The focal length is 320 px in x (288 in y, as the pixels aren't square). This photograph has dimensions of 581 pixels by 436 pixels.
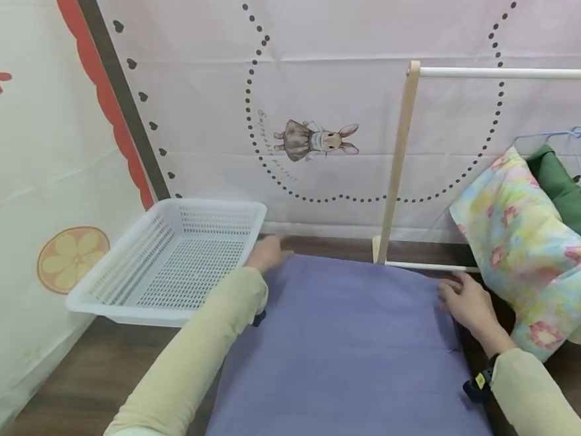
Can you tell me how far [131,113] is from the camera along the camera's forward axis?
671 millimetres

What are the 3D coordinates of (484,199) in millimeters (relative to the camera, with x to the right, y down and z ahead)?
(390, -42, 612)

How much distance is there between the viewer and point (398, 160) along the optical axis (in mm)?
495

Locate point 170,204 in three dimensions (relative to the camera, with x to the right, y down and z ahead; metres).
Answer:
(-0.287, -0.035, 0.815)

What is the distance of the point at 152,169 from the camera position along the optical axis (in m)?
0.756

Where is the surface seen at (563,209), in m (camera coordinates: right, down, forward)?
(0.430, -0.015, 0.467)

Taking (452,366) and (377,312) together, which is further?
(377,312)

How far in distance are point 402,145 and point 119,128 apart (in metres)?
0.532

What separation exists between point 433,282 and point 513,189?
23.5 centimetres

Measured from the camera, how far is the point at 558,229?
1.343ft

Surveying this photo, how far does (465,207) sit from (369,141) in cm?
25.5

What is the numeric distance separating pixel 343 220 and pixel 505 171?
0.366 metres

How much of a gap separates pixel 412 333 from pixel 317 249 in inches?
16.75

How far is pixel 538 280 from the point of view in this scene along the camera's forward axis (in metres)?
0.435

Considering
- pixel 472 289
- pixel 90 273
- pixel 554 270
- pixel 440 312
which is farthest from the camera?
pixel 90 273

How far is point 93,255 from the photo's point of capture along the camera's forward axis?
0.634 metres

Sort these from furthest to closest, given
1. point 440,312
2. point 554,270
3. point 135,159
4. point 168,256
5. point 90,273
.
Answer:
point 168,256 > point 135,159 > point 90,273 > point 440,312 > point 554,270

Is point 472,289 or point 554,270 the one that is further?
point 472,289

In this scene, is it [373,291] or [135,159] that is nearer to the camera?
[373,291]

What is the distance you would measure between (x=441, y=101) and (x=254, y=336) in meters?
0.591

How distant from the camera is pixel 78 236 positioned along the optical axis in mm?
600

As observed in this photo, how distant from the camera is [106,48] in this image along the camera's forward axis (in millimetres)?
597

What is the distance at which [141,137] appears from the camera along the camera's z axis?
707 millimetres
